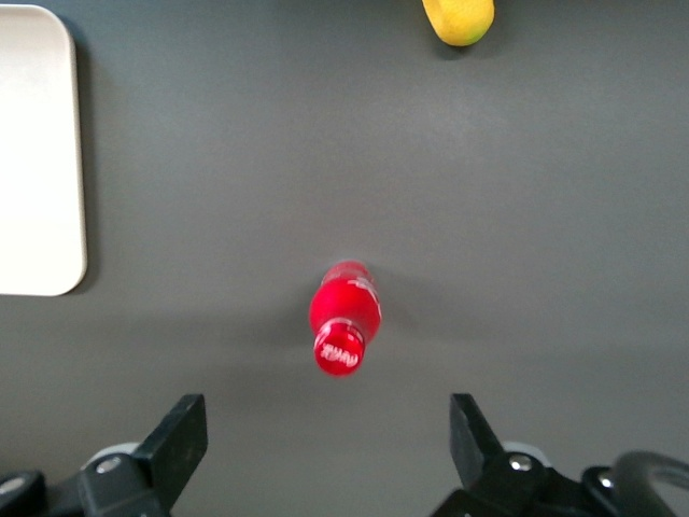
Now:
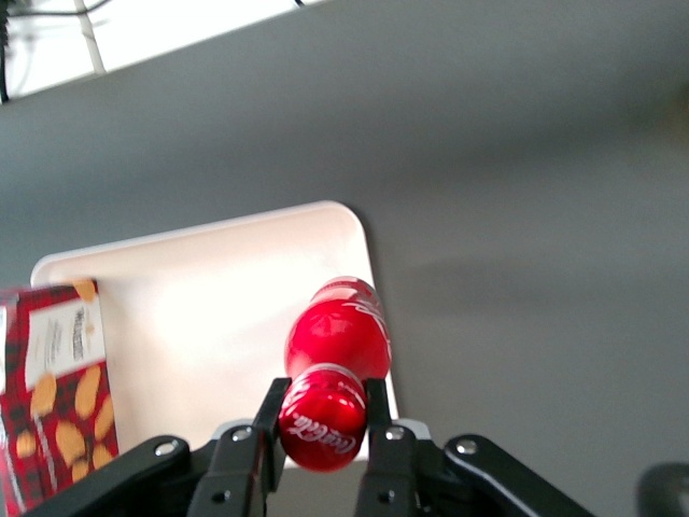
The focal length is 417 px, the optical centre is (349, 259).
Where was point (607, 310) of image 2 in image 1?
[303, 183]
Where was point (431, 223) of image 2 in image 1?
[144, 56]
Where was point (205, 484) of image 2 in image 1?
on the gripper
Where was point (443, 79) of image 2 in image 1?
out of view
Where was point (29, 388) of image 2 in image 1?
out of view
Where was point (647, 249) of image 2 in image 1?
[351, 126]
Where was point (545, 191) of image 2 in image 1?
[263, 45]
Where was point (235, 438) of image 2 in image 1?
on the gripper
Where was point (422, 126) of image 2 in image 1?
out of view
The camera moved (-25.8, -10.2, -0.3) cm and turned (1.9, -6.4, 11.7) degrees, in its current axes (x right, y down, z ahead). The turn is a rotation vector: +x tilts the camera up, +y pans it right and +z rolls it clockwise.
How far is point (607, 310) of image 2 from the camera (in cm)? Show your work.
In image 1: (303, 183)
Lens distortion: small
With the camera's turn undone = (303, 183) rotated by (-1.9, 6.4, -11.7) degrees = (337, 204)
Disparity in x = 337 - 607 = -270 px
Pixels from centre = 337 - 349 = -12 px
Depth = (focal length * move right - pixels from centre * move ahead) / disparity = (417 * (-25.8) - (-12) * (-0.3)) / (-270) = (-10758.6 - 3.6) / (-270) = -10762.2 / (-270) = 39.9 cm
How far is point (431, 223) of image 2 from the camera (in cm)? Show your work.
In image 1: (144, 56)
Lens distortion: small
With the camera's turn undone = (144, 56) rotated by (-1.9, 6.4, -11.7) degrees = (169, 120)
Disparity in x = 169 - 431 = -262 px
Pixels from centre = 169 - 349 = -180 px
Depth = (focal length * move right - pixels from centre * move ahead) / disparity = (417 * (-25.8) - (-180) * (-0.3)) / (-262) = (-10758.6 - 54) / (-262) = -10812.6 / (-262) = 41.3 cm
